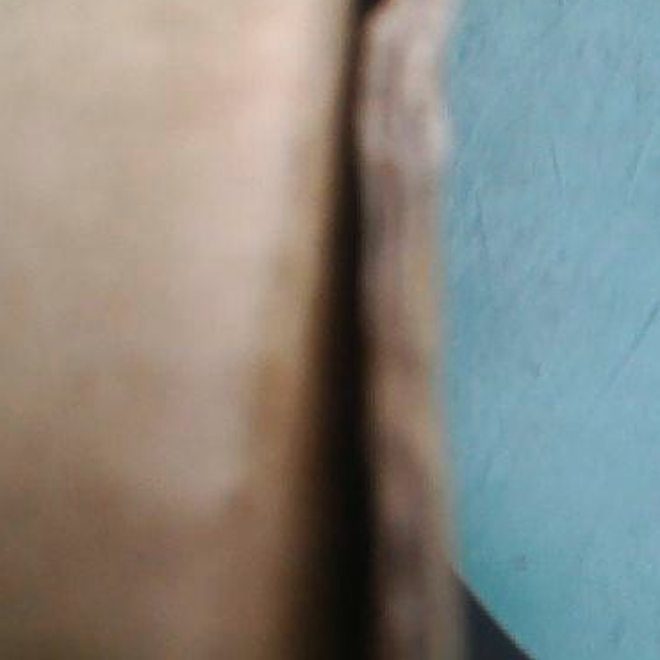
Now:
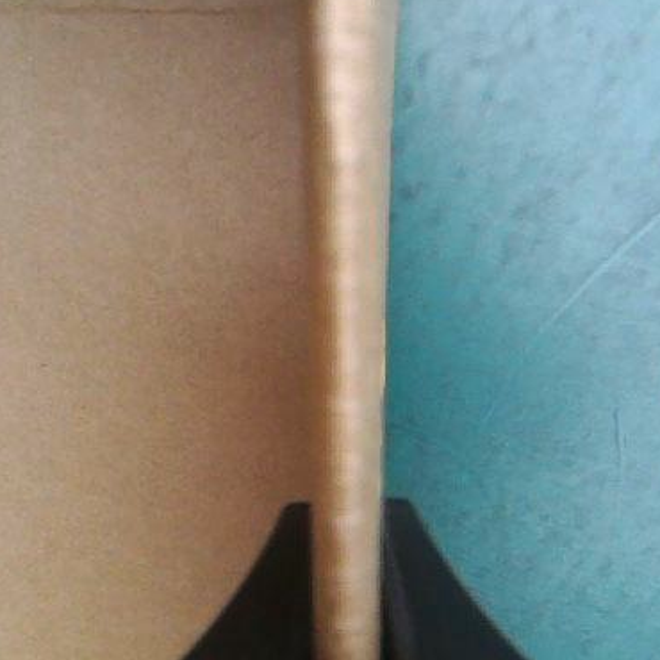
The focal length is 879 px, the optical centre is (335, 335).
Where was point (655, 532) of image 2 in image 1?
[609, 201]
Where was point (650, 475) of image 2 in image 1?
[598, 159]
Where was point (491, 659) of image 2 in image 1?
on the gripper
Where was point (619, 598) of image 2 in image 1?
[589, 255]
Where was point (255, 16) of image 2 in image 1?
out of view
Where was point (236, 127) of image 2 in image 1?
out of view
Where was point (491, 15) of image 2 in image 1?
out of view
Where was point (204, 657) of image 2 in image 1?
on the gripper
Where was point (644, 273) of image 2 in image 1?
[573, 18]
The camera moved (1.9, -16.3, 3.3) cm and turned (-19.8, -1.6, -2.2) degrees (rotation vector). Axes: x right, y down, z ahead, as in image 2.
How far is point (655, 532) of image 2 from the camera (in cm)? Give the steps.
In image 1: (609, 201)
Lens distortion: small
Without the rotation = (609, 201) rotated by (19.8, 1.6, 2.2) degrees = (684, -131)
Disparity in y = -131 − 532 = -663 px
Pixels from centre = -131 − 335 = -466 px
Depth = (focal length × move down − pixels from centre × move ahead) ÷ disparity = (879 × (-16.3) − (-466) × 3.3) ÷ (-663) = (-14327.7 − (-1537.8)) ÷ (-663) = -12789.9 ÷ (-663) = 19.3 cm
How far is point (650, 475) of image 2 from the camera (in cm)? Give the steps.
In image 1: (598, 159)
Lens distortion: small
Without the rotation = (598, 159) rotated by (19.8, 1.6, 2.2) degrees = (679, -186)
Disparity in y = -186 − 475 = -661 px
Pixels from centre = -186 − 335 = -521 px
Depth = (focal length × move down − pixels from centre × move ahead) ÷ disparity = (879 × (-16.3) − (-521) × 3.3) ÷ (-661) = (-14327.7 − (-1719.3)) ÷ (-661) = -12608.4 ÷ (-661) = 19.1 cm
